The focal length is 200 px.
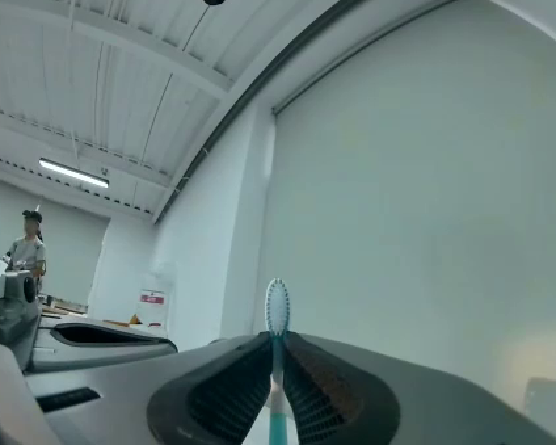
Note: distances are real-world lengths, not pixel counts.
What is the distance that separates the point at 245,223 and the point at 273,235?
16.3 centimetres

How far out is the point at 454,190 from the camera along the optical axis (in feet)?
1.418

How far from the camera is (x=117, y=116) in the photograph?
1856 millimetres

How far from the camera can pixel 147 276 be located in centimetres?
155.4

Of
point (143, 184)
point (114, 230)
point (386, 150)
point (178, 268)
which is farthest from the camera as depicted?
point (114, 230)

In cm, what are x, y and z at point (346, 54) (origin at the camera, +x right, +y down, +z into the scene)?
(43.9, -108.1, 103.4)

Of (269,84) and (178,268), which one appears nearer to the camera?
(269,84)

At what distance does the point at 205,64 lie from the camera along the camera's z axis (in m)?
1.435

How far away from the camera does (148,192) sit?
3.522 m

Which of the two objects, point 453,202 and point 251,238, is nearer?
point 453,202

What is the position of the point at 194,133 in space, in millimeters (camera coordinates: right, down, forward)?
(-984, -1071, 2167)

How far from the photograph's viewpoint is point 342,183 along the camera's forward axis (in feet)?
2.468

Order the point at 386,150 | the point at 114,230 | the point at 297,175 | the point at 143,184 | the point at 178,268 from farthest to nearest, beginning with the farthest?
1. the point at 114,230
2. the point at 143,184
3. the point at 178,268
4. the point at 297,175
5. the point at 386,150

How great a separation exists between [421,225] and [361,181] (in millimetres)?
274

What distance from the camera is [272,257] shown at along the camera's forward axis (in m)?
0.924

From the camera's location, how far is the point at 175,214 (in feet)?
8.930

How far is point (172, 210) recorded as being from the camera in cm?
310.5

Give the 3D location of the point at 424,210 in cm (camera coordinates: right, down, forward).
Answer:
(40.8, -3.7, 48.4)

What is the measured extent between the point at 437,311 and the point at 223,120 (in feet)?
7.186

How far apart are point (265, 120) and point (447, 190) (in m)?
1.314

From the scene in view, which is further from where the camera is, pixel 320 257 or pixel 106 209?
pixel 106 209

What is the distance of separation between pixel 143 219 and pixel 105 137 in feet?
8.433

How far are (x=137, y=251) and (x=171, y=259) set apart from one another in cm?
281.6
